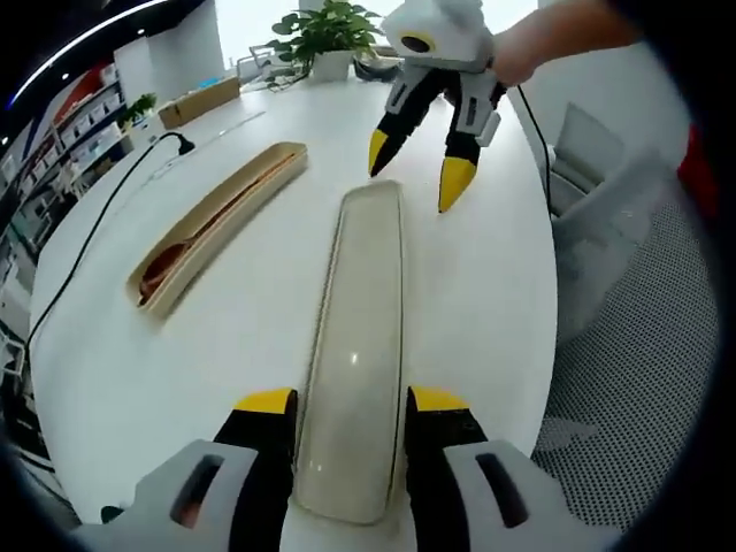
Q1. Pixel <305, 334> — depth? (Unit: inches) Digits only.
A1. 5.6

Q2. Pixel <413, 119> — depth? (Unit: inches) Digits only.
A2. 7.7

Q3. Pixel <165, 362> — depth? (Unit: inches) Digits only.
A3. 4.9

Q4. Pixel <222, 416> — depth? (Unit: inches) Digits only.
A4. 4.3

